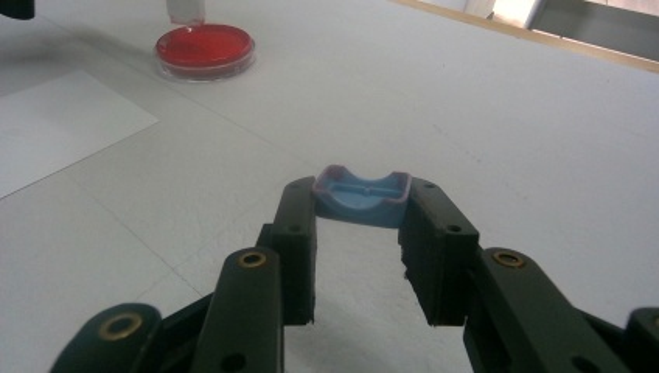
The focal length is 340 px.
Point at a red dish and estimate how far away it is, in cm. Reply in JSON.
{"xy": [205, 48], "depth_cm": 27.1}
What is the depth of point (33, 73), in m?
0.254
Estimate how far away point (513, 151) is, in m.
0.219
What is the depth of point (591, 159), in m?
0.218
